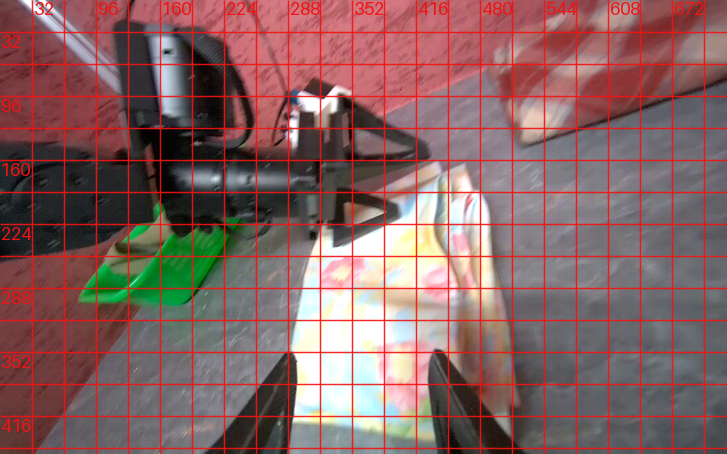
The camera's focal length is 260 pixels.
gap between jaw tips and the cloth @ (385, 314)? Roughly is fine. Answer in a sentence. I'd put it at 0.12 metres.
